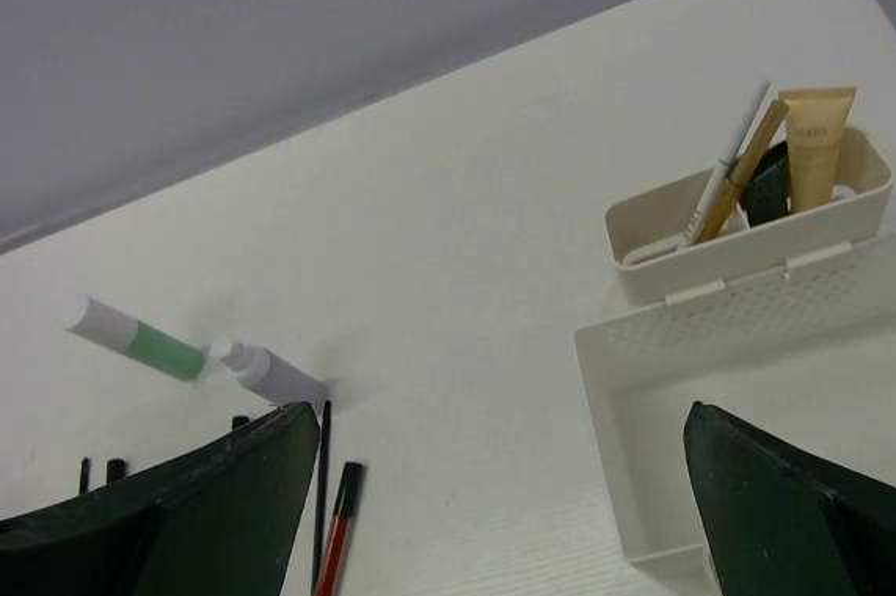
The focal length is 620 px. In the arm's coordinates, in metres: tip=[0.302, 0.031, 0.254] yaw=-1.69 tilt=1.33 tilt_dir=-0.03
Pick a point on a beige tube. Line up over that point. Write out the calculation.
Beige tube: pixel (818, 110)
Where the gripper would land: (627, 526)
Offset right in the picture: about 0.111 m
Offset up in the picture: about 0.153 m
Picture right, in the arm's axes = (cos(yaw), sin(yaw)) = (cos(-1.69), sin(-1.69)) = (-0.119, -0.993)
Picture up, in the arm's axes = (-sin(yaw), cos(yaw)) = (0.993, -0.119)
Move = offset right * picture right + offset up * picture up = 0.111 * (-0.119, -0.993) + 0.153 * (0.993, -0.119) = (0.139, -0.128) m
New position = tip + move = (0.302, 0.031) + (0.139, -0.128) = (0.441, -0.097) m
Distance to move = sqrt(0.139^2 + (-0.128)^2) = 0.189 m
Lined up already (within 0.02 m)? 0.189 >= 0.02, so no
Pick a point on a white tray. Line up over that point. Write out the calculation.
White tray: pixel (870, 361)
Where the gripper would land: (627, 526)
Offset right in the picture: about 0.139 m
Offset up in the picture: about 0.096 m
Picture right, in the arm's axes = (cos(yaw), sin(yaw)) = (cos(-1.69), sin(-1.69)) = (-0.119, -0.993)
Picture up, in the arm's axes = (-sin(yaw), cos(yaw)) = (0.993, -0.119)
Move = offset right * picture right + offset up * picture up = 0.139 * (-0.119, -0.993) + 0.096 * (0.993, -0.119) = (0.079, -0.149) m
New position = tip + move = (0.302, 0.031) + (0.079, -0.149) = (0.381, -0.118) m
Distance to move = sqrt(0.079^2 + (-0.149)^2) = 0.169 m
Lined up already (within 0.02 m)? 0.169 >= 0.02, so no
